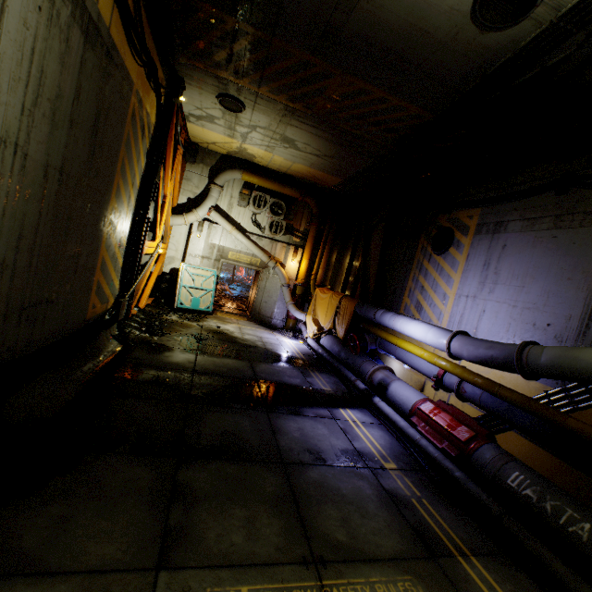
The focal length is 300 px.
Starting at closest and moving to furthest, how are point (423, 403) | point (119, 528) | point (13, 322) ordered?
point (119, 528), point (13, 322), point (423, 403)

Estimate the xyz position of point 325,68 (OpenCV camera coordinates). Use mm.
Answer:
(621, -4837, 6305)

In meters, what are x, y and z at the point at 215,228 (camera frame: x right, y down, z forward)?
(-3.66, -3.07, 13.37)

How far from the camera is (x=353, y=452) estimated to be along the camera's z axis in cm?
521

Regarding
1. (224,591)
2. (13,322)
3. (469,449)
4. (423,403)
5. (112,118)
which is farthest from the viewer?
(423,403)

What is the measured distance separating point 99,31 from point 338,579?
6.92m

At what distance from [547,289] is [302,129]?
25.2 feet

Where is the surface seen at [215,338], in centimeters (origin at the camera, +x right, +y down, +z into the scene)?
(-275, 143, 1004)

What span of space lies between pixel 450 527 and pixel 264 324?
11.2 meters

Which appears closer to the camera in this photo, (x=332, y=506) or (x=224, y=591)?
(x=224, y=591)

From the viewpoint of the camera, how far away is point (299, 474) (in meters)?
4.27

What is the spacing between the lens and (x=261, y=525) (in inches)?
129

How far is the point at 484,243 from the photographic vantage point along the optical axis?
7.29m

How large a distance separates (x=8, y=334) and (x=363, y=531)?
4.76 m

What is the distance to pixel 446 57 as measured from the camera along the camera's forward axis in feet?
17.3

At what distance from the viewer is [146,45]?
17.2 feet

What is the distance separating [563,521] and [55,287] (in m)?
7.48

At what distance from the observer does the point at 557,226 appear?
5.79 meters

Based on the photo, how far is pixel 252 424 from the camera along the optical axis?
17.4ft

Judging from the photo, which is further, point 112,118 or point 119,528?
point 112,118

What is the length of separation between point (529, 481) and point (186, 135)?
43.5ft

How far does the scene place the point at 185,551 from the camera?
2.79 metres
